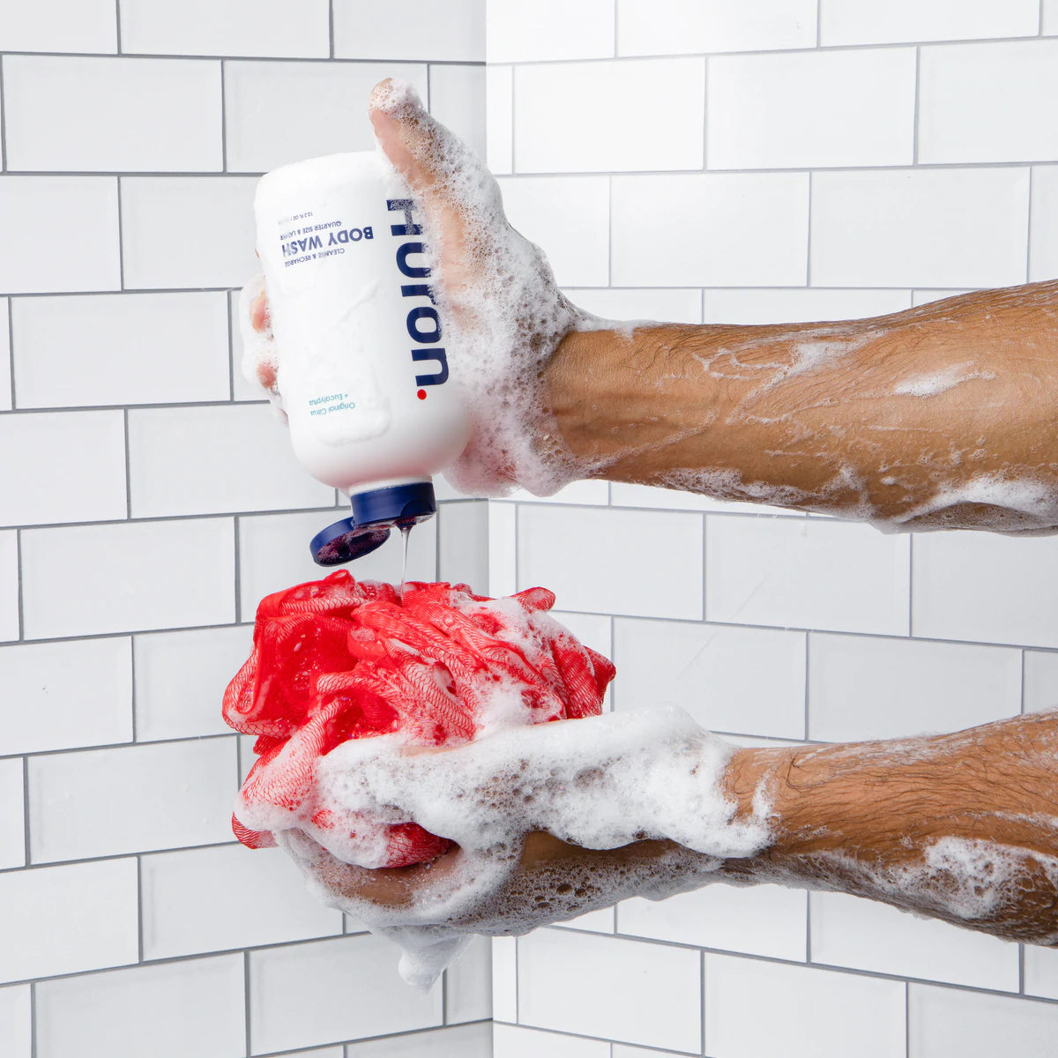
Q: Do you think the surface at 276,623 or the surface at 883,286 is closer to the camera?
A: surface at 276,623
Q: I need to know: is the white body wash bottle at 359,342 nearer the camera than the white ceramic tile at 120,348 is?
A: yep
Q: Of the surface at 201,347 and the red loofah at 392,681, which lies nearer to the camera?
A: red loofah at 392,681
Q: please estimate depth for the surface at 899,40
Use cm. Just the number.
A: 109.9
